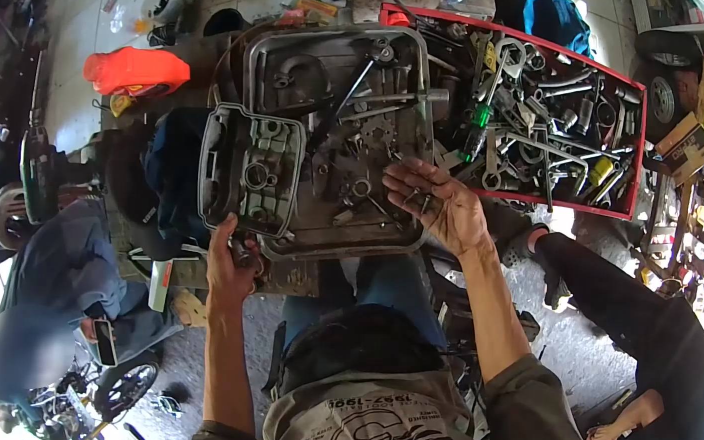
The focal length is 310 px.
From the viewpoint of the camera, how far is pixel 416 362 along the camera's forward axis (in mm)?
400

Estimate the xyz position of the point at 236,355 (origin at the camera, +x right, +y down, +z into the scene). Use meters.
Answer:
(-0.164, 0.183, 0.376)

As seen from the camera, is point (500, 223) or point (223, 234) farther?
point (500, 223)

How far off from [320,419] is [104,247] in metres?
0.894

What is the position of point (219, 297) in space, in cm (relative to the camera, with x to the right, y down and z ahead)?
(-18.2, 10.2, 38.4)

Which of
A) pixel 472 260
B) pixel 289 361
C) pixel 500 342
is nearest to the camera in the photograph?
pixel 500 342

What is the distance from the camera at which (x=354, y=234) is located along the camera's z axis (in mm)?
549

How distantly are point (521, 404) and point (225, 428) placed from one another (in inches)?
14.70

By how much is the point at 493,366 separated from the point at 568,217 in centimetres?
120.1

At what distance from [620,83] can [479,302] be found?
60.8cm

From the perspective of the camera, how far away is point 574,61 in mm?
452

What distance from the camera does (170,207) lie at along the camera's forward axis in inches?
17.66

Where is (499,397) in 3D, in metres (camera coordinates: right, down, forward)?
(0.192, 0.232, 0.322)

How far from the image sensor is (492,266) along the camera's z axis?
37.7 cm

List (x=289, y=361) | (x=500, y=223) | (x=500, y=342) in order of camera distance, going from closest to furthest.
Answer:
(x=500, y=342) → (x=289, y=361) → (x=500, y=223)

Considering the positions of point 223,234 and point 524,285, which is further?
point 524,285

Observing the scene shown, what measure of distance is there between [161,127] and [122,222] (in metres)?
0.312

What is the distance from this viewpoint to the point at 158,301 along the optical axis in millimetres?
564

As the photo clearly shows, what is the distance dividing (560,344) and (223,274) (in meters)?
1.854

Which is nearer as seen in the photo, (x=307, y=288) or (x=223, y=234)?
(x=223, y=234)

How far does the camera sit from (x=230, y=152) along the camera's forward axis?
0.425 meters

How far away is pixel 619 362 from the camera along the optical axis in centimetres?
144.3

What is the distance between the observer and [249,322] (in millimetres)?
1449
